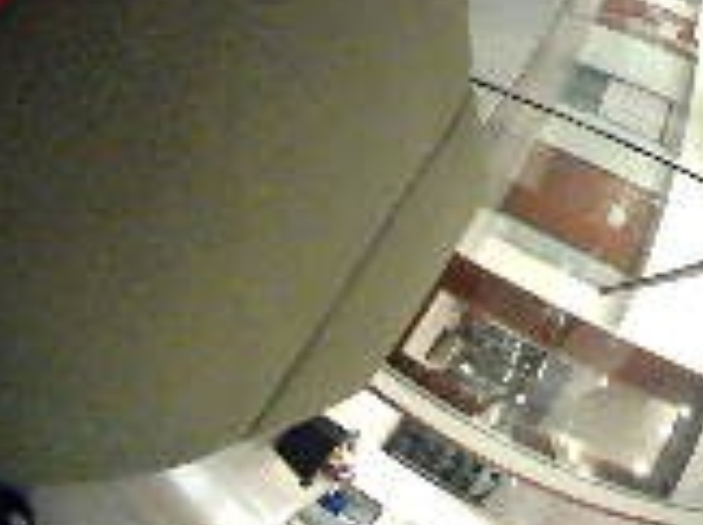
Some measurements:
The spot at pixel (687, 383) is farther from the camera than the spot at pixel (258, 149) by 104.2 centimeters.
Relative to the camera, the spot at pixel (141, 180) sits at a depth of 19.1 centimeters.
From the viewpoint of this photo, the spot at pixel (253, 162) is 24.9 centimeters away.
The camera sees the spot at pixel (483, 353) at a depth of 181.1 centimeters.
The spot at pixel (371, 201) lies at roughly 42.7 centimeters from the camera.
The distance from the spot at pixel (141, 180) to the spot at pixel (483, 353) is 192.6 centimeters.
The spot at pixel (431, 410) appears at a camera distance of 171.7 centimeters.
